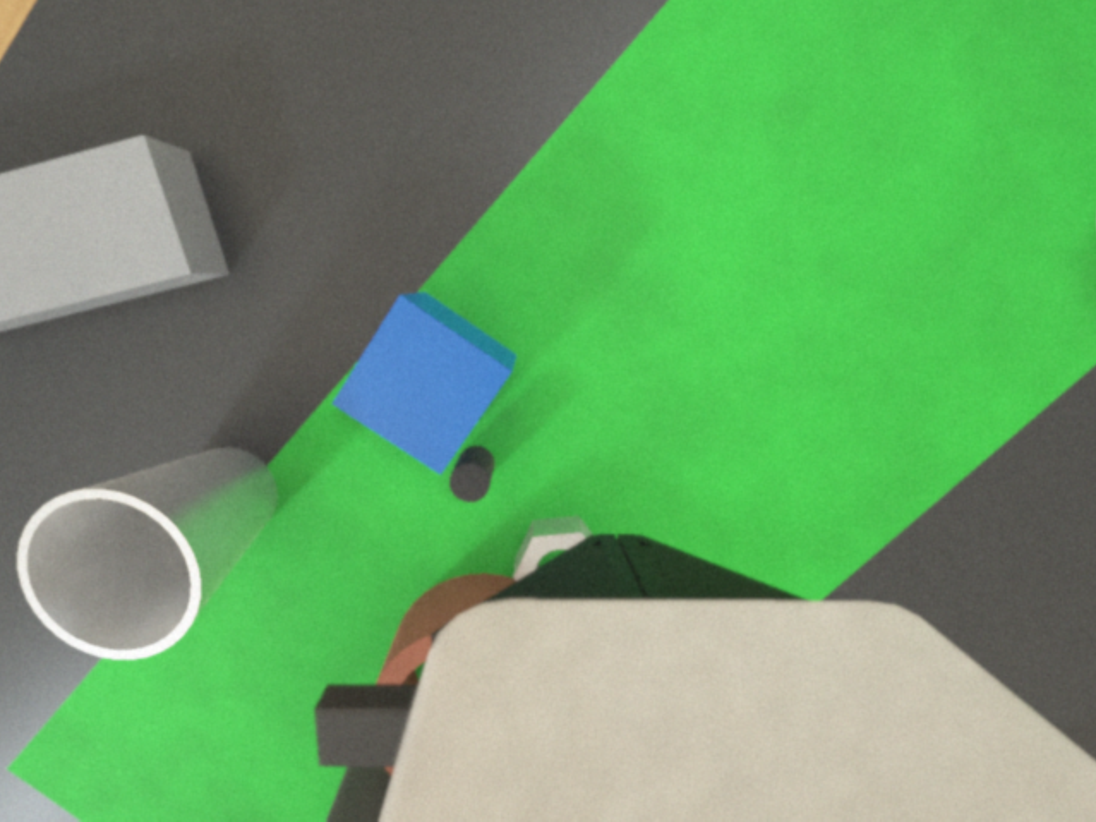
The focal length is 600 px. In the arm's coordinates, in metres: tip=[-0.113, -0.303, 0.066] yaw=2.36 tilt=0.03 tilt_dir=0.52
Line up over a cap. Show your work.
Cap: at (472, 474)
Going straight down, the gripper lands at: (573, 408)
Offset right in the picture ≈ -0.045 m
Offset up in the picture ≈ -0.022 m
Picture right, in the arm's axes = (cos(yaw), sin(yaw)) = (cos(2.36), sin(2.36)) = (-0.710, 0.704)
Picture up, in the arm's axes = (-sin(yaw), cos(yaw)) = (-0.704, -0.710)
Move = offset right × picture right + offset up × picture up = -0.045 × (-0.710, 0.704) + (-0.022) × (-0.704, -0.710) = (0.047, -0.016) m
New position = tip + move = (-0.113, -0.303) + (0.047, -0.016) = (-0.066, -0.319) m
Distance to move = √(0.047² + (-0.016)²) = 0.050 m
Lined up already (within 0.02 m)? 0.050 ≥ 0.02, so no
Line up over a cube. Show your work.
Cube: at (426, 380)
Going straight down, the gripper lands at: (573, 408)
Offset right in the picture ≈ -0.060 m
Offset up in the picture ≈ 0.022 m
Picture right, in the arm's axes = (cos(yaw), sin(yaw)) = (cos(2.36), sin(2.36)) = (-0.710, 0.704)
Picture up, in the arm's axes = (-sin(yaw), cos(yaw)) = (-0.704, -0.710)
Move = offset right × picture right + offset up × picture up = -0.060 × (-0.710, 0.704) + 0.022 × (-0.704, -0.710) = (0.027, -0.058) m
New position = tip + move = (-0.113, -0.303) + (0.027, -0.058) = (-0.086, -0.361) m
Distance to move = √(0.027² + (-0.058)²) = 0.064 m
Lined up already (within 0.02 m)? 0.064 ≥ 0.02, so no
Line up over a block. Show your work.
Block: at (43, 241)
Going straight down, the gripper lands at: (573, 408)
Offset right in the picture ≈ -0.217 m
Offset up in the picture ≈ 0.076 m
Picture right, in the arm's axes = (cos(yaw), sin(yaw)) = (cos(2.36), sin(2.36)) = (-0.710, 0.704)
Picture up, in the arm's axes = (-sin(yaw), cos(yaw)) = (-0.704, -0.710)
Move = offset right × picture right + offset up × picture up = -0.217 × (-0.710, 0.704) + 0.076 × (-0.704, -0.710) = (0.101, -0.207) m
New position = tip + move = (-0.113, -0.303) + (0.101, -0.207) = (-0.012, -0.510) m
Distance to move = √(0.101² + (-0.207)²) = 0.230 m
Lined up already (within 0.02 m)? 0.230 ≥ 0.02, so no
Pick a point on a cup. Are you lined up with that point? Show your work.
Cup: at (132, 562)
Going straight down, the gripper lands at: (573, 408)
Offset right in the picture ≈ -0.189 m
Offset up in the picture ≈ -0.057 m
Picture right, in the arm's axes = (cos(yaw), sin(yaw)) = (cos(2.36), sin(2.36)) = (-0.710, 0.704)
Picture up, in the arm's axes = (-sin(yaw), cos(yaw)) = (-0.704, -0.710)
Move = offset right × picture right + offset up × picture up = -0.189 × (-0.710, 0.704) + (-0.057) × (-0.704, -0.710) = (0.174, -0.093) m
New position = tip + move = (-0.113, -0.303) + (0.174, -0.093) = (0.061, -0.396) m
Distance to move = √(0.174² + (-0.093)²) = 0.197 m
Lined up (within 0.02 m)? 0.197 ≥ 0.02, so no
